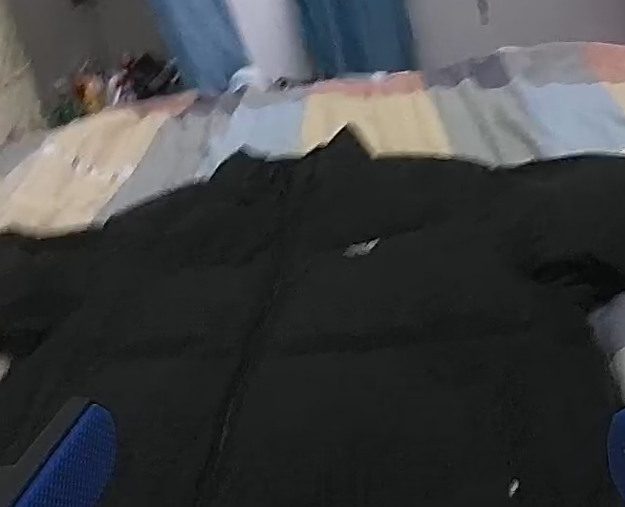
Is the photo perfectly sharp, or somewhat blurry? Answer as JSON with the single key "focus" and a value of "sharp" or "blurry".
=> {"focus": "blurry"}
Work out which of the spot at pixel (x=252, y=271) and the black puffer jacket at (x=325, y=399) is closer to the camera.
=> the black puffer jacket at (x=325, y=399)
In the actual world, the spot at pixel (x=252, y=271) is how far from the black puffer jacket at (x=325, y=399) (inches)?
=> approximately 8.2 inches
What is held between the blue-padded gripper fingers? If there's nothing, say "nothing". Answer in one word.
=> Nothing
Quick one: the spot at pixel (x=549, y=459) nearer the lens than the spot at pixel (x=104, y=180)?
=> yes
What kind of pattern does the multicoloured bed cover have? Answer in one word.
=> Patchwork
